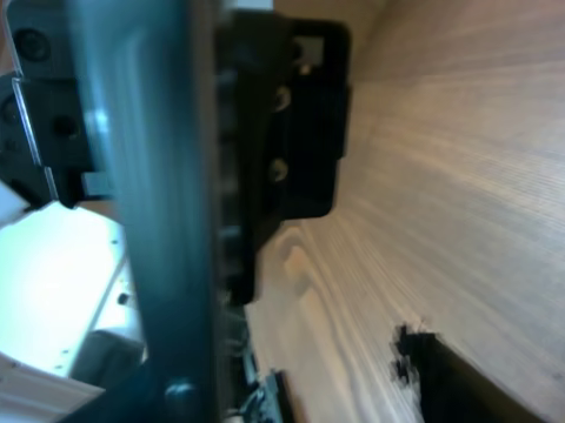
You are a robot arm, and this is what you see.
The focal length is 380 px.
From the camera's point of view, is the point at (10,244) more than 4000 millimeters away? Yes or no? No
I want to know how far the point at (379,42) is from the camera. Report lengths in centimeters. The depth is 73 centimeters.
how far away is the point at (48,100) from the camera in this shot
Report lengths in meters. Close to 0.12 meters.
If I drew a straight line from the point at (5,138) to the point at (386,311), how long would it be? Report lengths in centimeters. approx 36 centimeters
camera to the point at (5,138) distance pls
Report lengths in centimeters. It's roughly 18 centimeters from the lens.
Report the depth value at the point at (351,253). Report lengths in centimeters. The point at (351,253) sits about 52 centimeters away.
